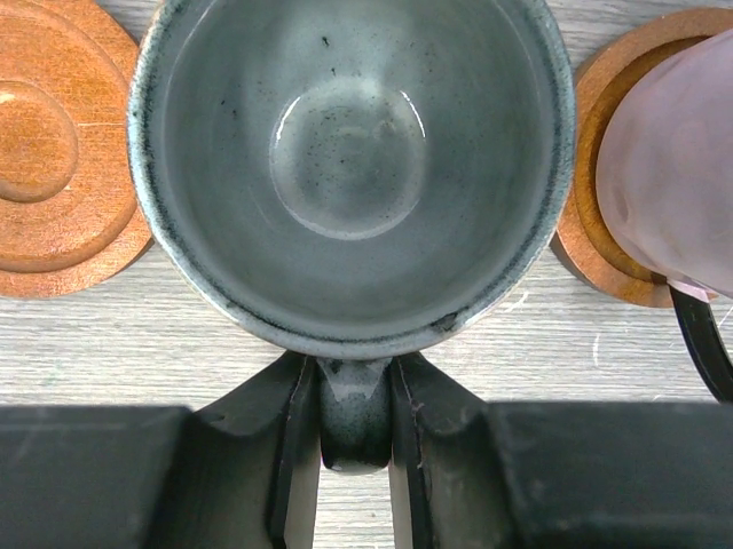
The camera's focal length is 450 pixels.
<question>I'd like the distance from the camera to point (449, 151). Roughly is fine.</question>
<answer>Roughly 11 cm.</answer>
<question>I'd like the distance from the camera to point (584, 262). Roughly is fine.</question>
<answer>Roughly 17 cm.</answer>
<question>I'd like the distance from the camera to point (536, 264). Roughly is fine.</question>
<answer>Roughly 19 cm.</answer>
